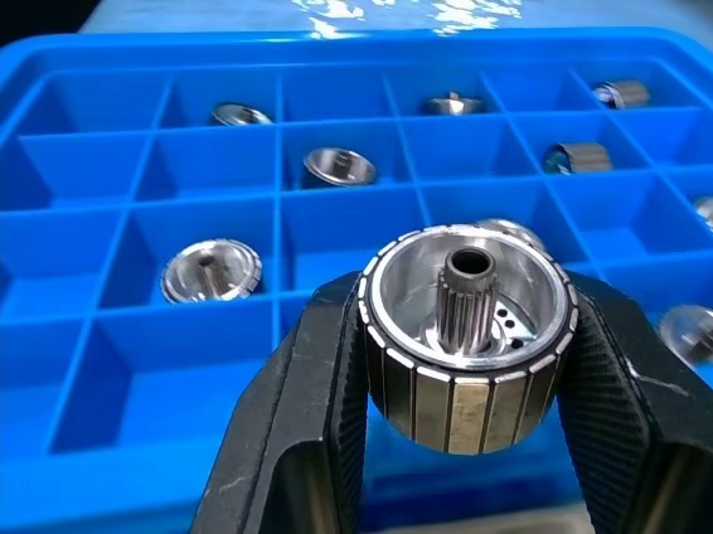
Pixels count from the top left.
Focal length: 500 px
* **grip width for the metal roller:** 31 mm
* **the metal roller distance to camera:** 79 mm
